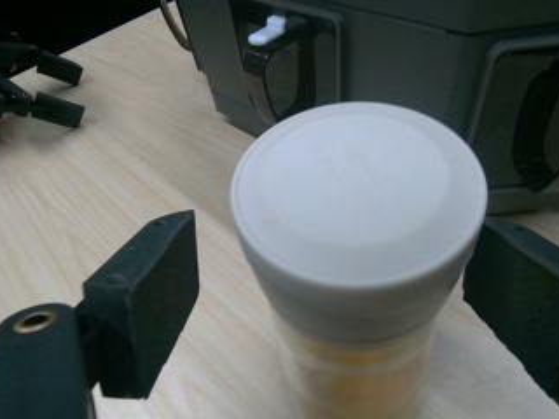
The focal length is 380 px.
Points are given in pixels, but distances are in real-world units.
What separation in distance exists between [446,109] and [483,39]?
0.031 m

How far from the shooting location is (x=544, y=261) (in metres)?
0.073

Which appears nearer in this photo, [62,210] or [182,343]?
[182,343]

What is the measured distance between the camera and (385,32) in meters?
0.164

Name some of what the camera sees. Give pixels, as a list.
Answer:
- jar (358, 201)

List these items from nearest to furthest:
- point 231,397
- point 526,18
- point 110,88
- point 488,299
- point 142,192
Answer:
point 488,299, point 526,18, point 231,397, point 142,192, point 110,88

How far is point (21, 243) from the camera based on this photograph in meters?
0.284

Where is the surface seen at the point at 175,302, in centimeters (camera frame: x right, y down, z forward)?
(-2.3, 2.1, 8.6)

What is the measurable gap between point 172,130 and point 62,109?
10.5 centimetres

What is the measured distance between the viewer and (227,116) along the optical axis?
12.99 inches

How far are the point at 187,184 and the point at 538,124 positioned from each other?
0.231 m

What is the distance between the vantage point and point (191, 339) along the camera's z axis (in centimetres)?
21.3

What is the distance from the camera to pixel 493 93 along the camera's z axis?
6.07 inches

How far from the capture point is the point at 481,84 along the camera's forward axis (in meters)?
0.152

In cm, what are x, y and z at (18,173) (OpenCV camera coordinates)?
(-22.7, -3.1, 34.0)

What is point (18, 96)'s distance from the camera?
1.094 ft

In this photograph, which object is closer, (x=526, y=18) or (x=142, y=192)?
(x=526, y=18)

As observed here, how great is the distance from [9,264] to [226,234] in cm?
15.5
